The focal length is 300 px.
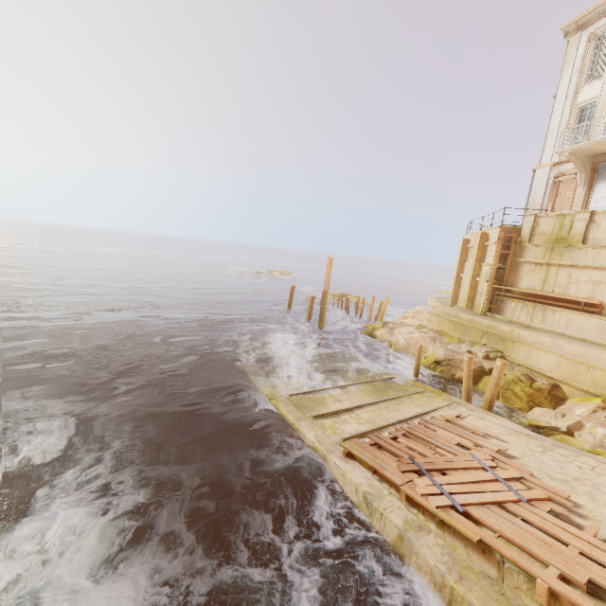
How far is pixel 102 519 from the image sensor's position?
264 inches

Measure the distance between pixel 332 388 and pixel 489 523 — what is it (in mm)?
7365

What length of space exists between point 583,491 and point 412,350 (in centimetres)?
1090

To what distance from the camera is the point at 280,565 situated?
19.9 ft

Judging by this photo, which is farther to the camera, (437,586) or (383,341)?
(383,341)

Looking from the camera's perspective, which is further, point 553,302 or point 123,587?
point 553,302

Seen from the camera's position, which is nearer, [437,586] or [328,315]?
[437,586]

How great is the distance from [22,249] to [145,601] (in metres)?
82.9

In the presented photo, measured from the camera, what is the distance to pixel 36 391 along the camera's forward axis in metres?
11.8

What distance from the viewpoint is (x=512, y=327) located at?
14.8 meters

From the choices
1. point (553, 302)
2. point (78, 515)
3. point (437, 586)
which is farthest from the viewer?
point (553, 302)

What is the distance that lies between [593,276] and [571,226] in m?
2.59

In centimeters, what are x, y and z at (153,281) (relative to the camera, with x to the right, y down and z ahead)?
(-1998, -285, 4059)

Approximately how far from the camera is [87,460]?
832 centimetres

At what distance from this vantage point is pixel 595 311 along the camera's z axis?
1322cm

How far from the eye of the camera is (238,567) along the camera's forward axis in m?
5.99

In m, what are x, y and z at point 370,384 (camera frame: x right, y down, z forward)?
(2.98, 3.60, 13.34)

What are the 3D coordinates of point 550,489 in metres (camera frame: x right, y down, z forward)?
(5.46, 4.10, 6.68)

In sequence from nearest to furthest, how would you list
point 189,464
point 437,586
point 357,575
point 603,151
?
1. point 437,586
2. point 357,575
3. point 189,464
4. point 603,151

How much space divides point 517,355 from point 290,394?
11.0 metres

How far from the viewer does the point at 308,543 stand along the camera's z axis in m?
6.62

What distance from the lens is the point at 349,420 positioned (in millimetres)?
10211

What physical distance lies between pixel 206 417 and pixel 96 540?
5.40 metres
